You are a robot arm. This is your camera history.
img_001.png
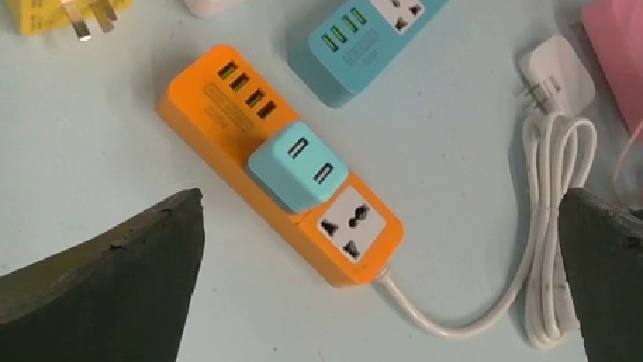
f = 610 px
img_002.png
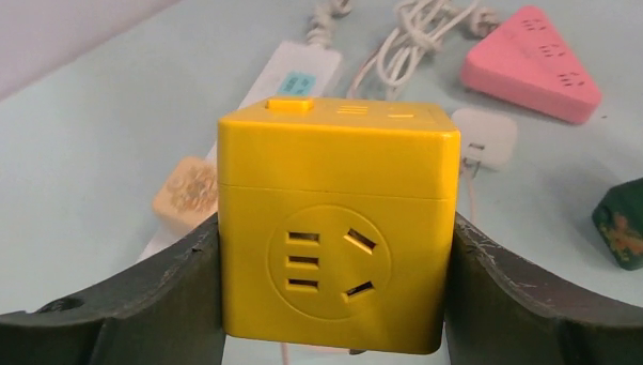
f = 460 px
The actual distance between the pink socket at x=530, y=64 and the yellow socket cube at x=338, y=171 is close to 40.7cm.
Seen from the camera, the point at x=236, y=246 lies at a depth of 11.6cm.
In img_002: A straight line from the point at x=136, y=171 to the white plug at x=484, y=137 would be 36.4cm long.
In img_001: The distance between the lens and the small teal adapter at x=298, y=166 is 29.8cm.
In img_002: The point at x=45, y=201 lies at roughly 50.3cm from the camera.
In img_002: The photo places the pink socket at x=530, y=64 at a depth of 44.1cm.
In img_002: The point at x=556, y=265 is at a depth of 37.9cm.
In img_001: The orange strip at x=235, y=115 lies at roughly 33.8cm from the camera.
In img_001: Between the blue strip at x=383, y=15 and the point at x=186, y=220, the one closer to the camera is the point at x=186, y=220.
